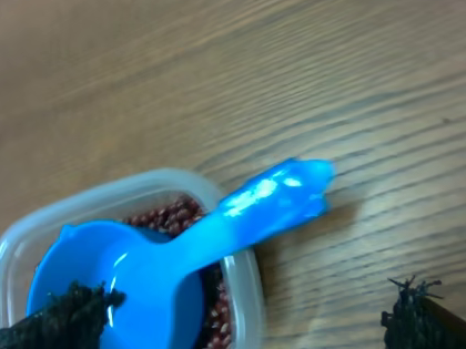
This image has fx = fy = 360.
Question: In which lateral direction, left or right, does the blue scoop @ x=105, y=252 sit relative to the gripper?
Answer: Left.

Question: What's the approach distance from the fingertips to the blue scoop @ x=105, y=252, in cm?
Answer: 8 cm.

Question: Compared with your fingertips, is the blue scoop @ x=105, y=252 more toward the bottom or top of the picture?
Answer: Top.

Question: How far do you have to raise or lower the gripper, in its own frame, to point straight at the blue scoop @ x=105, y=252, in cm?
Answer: Down: 4 cm.

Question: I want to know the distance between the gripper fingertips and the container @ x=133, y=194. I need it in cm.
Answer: 12 cm.

